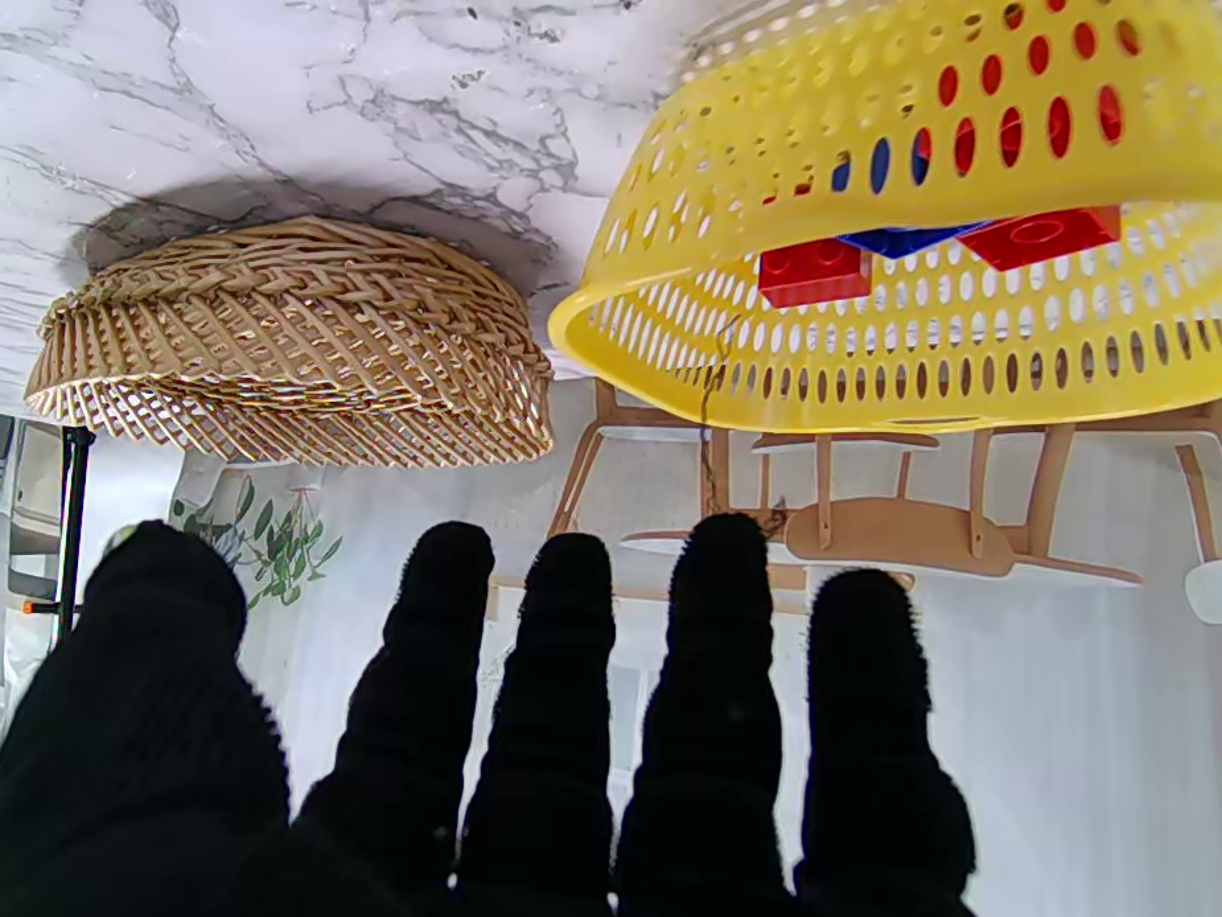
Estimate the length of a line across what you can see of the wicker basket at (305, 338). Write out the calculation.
True size ≈ 23.9 cm
Edges: (43, 329), (540, 350)
Size in the image = √((540 − 43)² + (350 − 329)²) = 497 px
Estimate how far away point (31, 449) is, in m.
1.44
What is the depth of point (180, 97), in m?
0.22
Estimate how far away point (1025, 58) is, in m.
0.13
